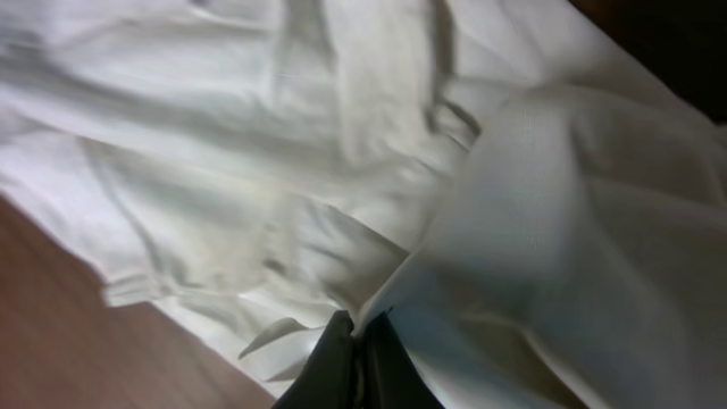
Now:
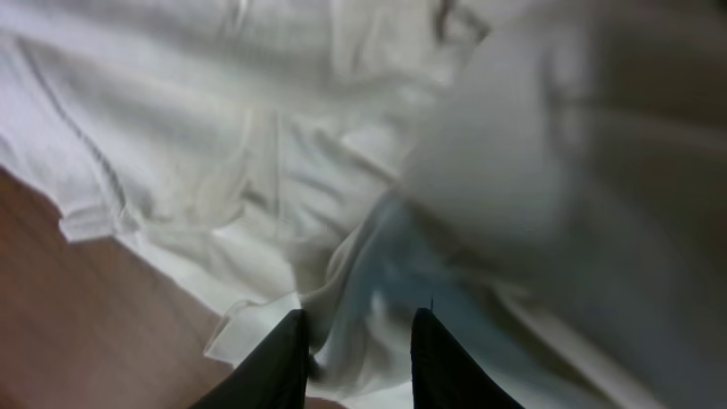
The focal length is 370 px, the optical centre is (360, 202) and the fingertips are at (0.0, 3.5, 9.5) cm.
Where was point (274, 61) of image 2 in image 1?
[292, 149]
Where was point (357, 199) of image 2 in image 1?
[363, 265]
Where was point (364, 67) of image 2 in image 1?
[370, 153]
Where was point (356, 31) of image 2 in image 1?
[361, 123]
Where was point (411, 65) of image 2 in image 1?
[410, 150]
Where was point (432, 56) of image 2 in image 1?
[427, 143]
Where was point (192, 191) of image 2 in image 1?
[220, 260]
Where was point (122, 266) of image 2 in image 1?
[155, 328]
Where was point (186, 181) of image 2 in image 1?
[215, 251]
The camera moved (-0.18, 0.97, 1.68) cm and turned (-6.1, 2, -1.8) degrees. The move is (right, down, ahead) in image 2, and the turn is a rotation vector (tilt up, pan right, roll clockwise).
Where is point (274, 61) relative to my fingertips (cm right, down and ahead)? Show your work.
Same point in image 1: (292, 149)
Lens distortion: small
Without the rotation = (292, 149) rotated by (6.1, -2, 1.8) degrees = (279, 105)
Shift in y = 105 - 61 = 44 px
Pixels from centre = 105 - 202 = -97 px
Depth = (focal length * move down - pixels from centre * move ahead) / shift = (370 * 0.97 - (-97) * 1.68) / 44 = (358.9 - (-162.96)) / 44 = 521.86 / 44 = 11.9 cm
Right of the camera = (x - centre x) * depth / focal length = (274 - 360) * 11.9 / 370 = -2.8 cm
Down from the camera = (y - centre y) * depth / focal length = (61 - 202) * 11.9 / 370 = -4.5 cm
From the fingertips = (right, down, depth) - fingertips = (-2.8, -4.5, 11.9) - (0.0, 3.5, 9.5) = (-2.8, -8.0, 2.4) cm
Between the fingers? no
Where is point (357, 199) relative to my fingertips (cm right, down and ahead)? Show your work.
Same point in image 1: (363, 265)
Lens distortion: small
Without the rotation = (363, 265) rotated by (6.1, -2, 1.8) degrees = (349, 225)
Shift in y = 225 - 199 = 26 px
Pixels from centre = 225 - 202 = 23 px
Depth = (focal length * move down - pixels from centre * move ahead) / shift = (370 * 0.97 - 23 * 1.68) / 26 = (358.9 - 38.64) / 26 = 320.26 / 26 = 12.3 cm
Right of the camera = (x - centre x) * depth / focal length = (357 - 360) * 12.3 / 370 = -0.1 cm
Down from the camera = (y - centre y) * depth / focal length = (199 - 202) * 12.3 / 370 = -0.1 cm
From the fingertips = (right, down, depth) - fingertips = (-0.1, -0.1, 12.3) - (0.0, 3.5, 9.5) = (-0.1, -3.6, 2.8) cm
Between the fingers? no
